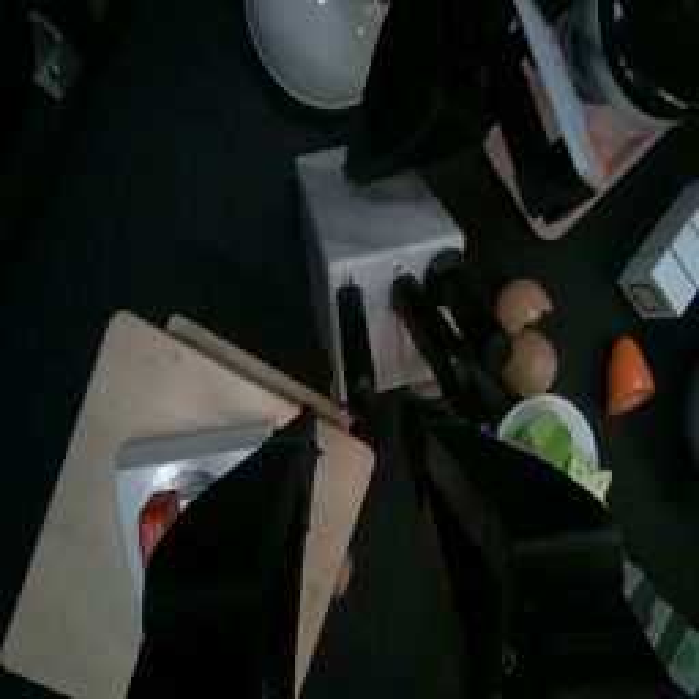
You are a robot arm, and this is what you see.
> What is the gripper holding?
The gripper doesn't appear to be holding anything.
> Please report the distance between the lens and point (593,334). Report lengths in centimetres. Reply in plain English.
Around 39.1cm.
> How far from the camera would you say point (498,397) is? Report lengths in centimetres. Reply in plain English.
Estimated at 37.3cm.
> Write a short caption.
A robot gripper hovers over a dark surface with a knife block, a wooden board and food items.
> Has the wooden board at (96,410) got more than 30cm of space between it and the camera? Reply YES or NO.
NO
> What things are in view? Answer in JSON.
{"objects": ["knife block", "black-handled knives", "wooden board", "white device with a red part", "brown eggshells", "orange carrot piece", "small white bowl with green pieces", "white bowl", "white box", "glass jar with a black top", "black gripper"]}
